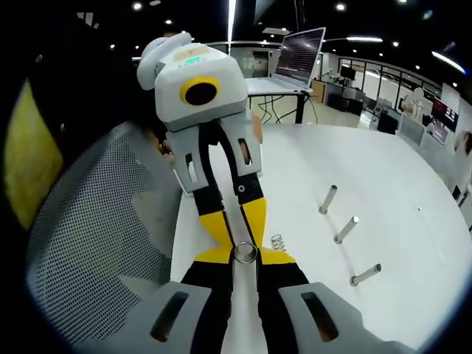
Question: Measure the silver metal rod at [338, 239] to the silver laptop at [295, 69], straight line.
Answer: The actual distance between the silver metal rod at [338, 239] and the silver laptop at [295, 69] is close to 22.3 inches.

